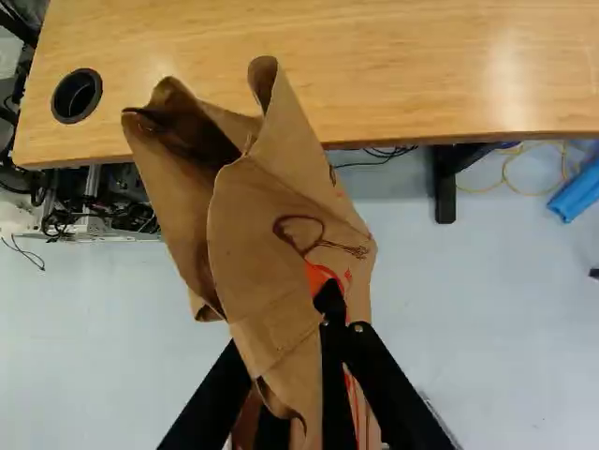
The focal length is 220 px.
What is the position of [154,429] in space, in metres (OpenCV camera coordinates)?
(-0.664, 0.849, 0.940)

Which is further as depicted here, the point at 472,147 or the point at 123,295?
the point at 123,295

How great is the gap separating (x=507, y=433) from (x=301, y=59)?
1369mm

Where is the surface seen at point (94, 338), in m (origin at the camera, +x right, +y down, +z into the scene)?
(-1.007, 0.493, 1.024)

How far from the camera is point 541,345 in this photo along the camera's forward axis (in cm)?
84.9

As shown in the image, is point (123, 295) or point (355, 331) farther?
point (123, 295)

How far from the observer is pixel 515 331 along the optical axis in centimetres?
86.7

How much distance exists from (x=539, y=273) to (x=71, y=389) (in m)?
2.141

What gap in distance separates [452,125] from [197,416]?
351 mm

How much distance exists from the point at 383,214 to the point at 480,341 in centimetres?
63.3

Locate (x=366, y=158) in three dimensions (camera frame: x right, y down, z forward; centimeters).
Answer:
(26.4, -33.9, 100.8)

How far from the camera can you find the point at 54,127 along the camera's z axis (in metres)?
0.326

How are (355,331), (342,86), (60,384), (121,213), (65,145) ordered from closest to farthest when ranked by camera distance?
1. (355,331)
2. (342,86)
3. (65,145)
4. (121,213)
5. (60,384)

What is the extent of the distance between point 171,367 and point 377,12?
131.0 centimetres

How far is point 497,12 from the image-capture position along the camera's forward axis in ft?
0.925

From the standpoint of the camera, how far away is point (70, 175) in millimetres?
671

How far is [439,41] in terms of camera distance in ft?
0.932

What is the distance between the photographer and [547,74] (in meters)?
0.266

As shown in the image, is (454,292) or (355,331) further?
(454,292)

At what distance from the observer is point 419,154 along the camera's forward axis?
98.9cm

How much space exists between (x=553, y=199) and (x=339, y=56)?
3.823ft

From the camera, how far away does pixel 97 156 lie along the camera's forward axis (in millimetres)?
311

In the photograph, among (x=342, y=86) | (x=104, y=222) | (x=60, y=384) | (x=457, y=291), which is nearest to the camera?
(x=342, y=86)
